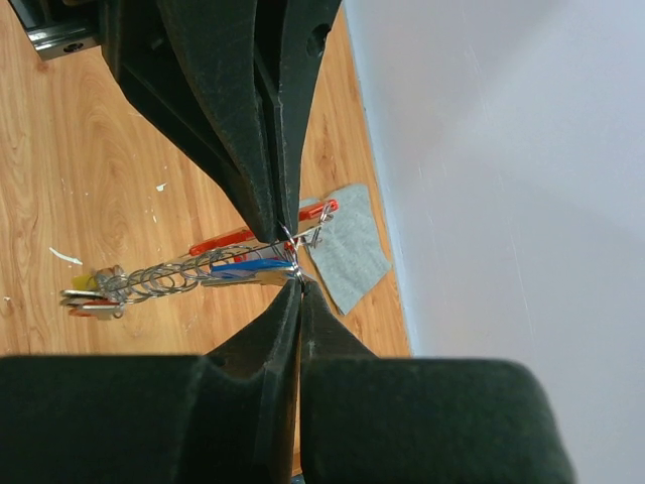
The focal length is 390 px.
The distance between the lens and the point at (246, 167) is 0.12 m.
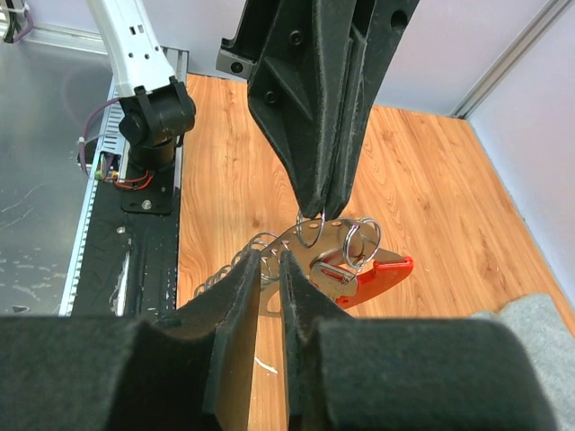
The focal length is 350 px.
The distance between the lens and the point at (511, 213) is 0.75 m.
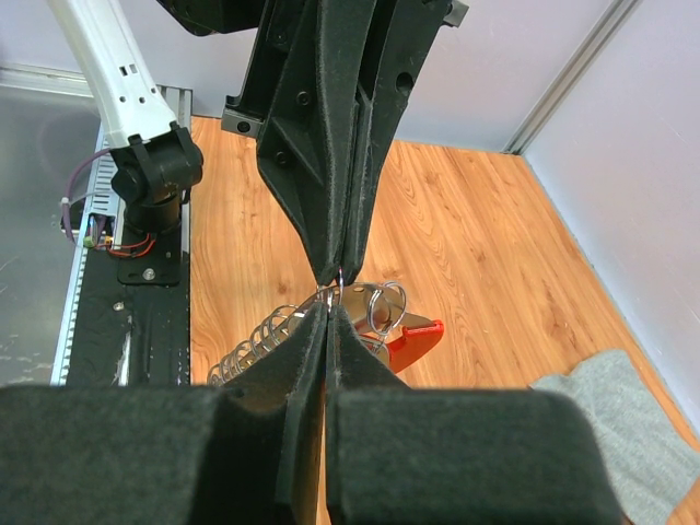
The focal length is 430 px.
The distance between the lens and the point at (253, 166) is 0.69 m.
